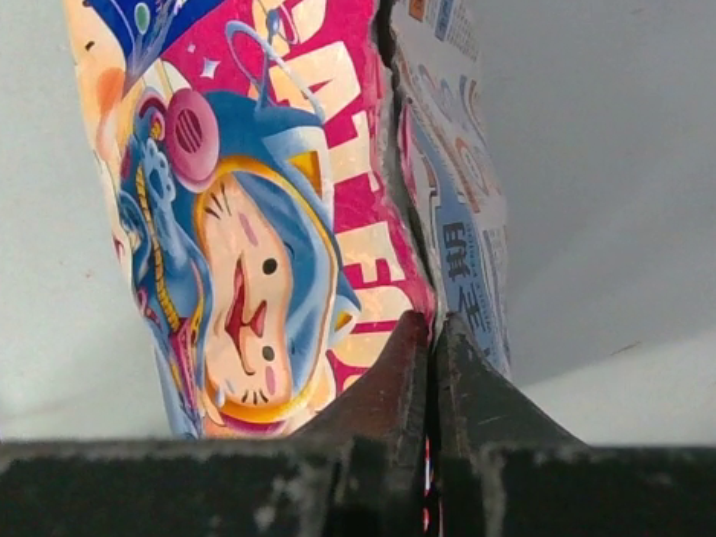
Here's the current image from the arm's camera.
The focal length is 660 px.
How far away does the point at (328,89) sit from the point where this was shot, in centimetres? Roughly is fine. 16 centimetres
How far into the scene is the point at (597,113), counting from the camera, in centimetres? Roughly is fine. 44 centimetres
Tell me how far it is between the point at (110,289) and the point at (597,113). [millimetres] 334 millimetres
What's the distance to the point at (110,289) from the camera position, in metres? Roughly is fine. 0.40 metres
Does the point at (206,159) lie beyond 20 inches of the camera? no
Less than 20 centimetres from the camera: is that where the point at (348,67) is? yes
